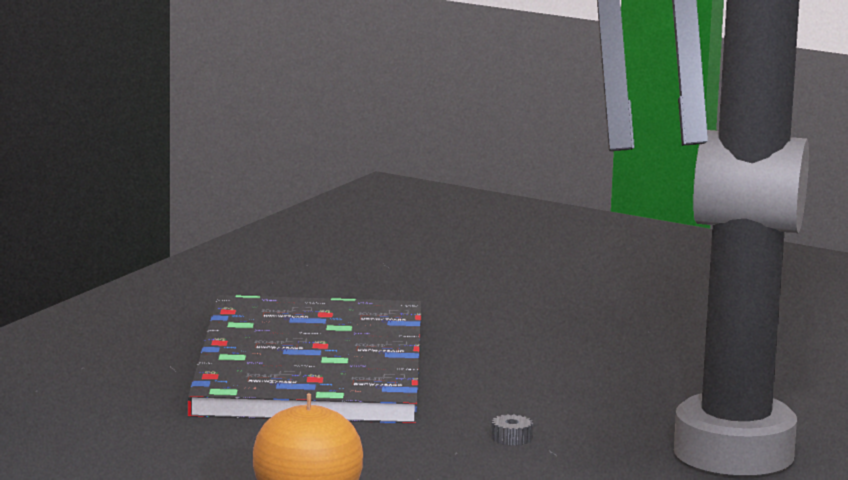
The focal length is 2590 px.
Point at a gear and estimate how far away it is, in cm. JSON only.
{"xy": [511, 430], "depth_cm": 173.4}
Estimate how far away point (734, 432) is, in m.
1.679
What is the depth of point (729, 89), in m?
1.639
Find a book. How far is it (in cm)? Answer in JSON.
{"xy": [309, 356], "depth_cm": 185.5}
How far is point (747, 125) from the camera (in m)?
1.637
